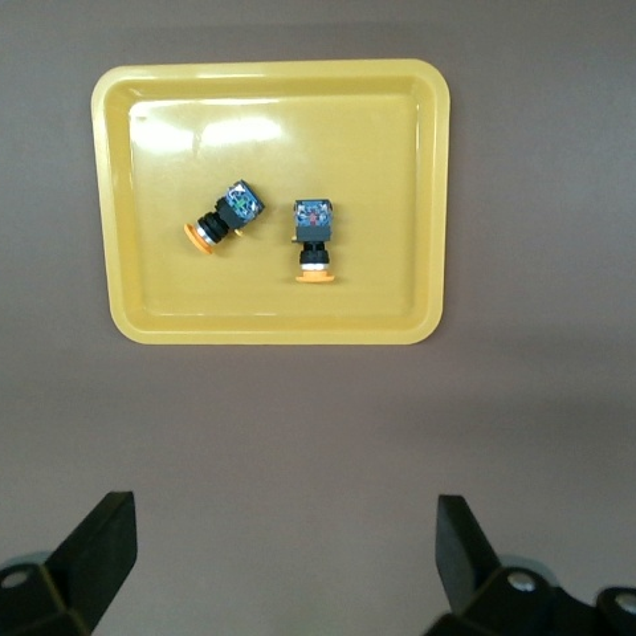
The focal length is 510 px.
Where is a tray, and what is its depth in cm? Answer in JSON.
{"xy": [150, 313], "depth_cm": 54.5}
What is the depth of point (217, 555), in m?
0.601
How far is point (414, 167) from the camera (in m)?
0.501
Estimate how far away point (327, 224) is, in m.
0.489
